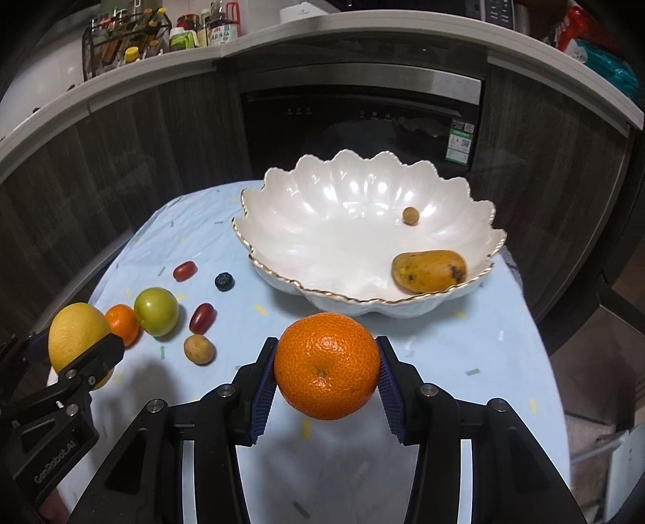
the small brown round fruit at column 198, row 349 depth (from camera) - 0.182 m
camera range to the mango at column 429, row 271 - 0.197 m
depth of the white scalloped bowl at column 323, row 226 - 0.314 m
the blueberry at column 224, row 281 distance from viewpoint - 0.246 m
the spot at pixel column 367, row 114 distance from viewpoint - 0.417 m
